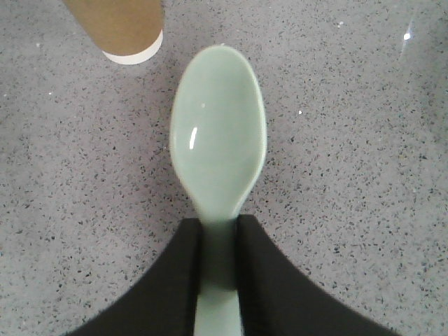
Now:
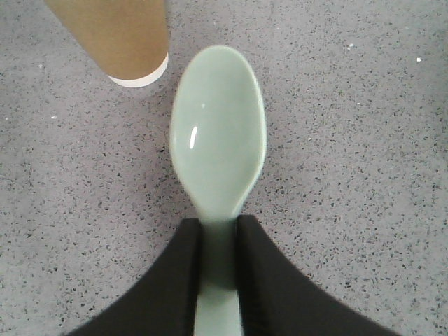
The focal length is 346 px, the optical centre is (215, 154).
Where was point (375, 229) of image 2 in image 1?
[362, 197]
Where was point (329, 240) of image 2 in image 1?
[318, 208]
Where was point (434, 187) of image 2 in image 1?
[420, 157]
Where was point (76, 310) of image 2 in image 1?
[74, 275]
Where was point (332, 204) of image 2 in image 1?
[321, 174]
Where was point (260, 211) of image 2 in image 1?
hidden
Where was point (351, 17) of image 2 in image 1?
out of view
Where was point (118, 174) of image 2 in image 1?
[114, 148]
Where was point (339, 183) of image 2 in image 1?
[328, 154]
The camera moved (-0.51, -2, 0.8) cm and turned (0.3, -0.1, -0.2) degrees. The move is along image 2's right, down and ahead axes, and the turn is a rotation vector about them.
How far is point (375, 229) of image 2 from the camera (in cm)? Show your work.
In image 1: (362, 197)
Lens distortion: small
Corrected for the turn = (362, 197) rotated by (-0.3, 0.1, 0.2) degrees = (363, 199)
Disparity in y = 199 - 229 = -30 px
Pixels from centre = 199 - 154 = 45 px
Depth = (focal length * move down - pixels from centre * move ahead) / disparity = (346 * (-2) - 45 * 0.8) / (-30) = (-692 - 36) / (-30) = -728 / (-30) = 24.3 cm
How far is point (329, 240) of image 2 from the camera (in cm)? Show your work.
In image 1: (318, 208)
Lens distortion: small
Corrected for the turn = (318, 208) rotated by (-0.3, 0.1, 0.2) degrees = (319, 210)
Disparity in y = 210 - 240 = -30 px
Pixels from centre = 210 - 154 = 56 px
Depth = (focal length * move down - pixels from centre * move ahead) / disparity = (346 * (-2) - 56 * 0.8) / (-30) = (-692 - 44.8) / (-30) = -736.8 / (-30) = 24.6 cm
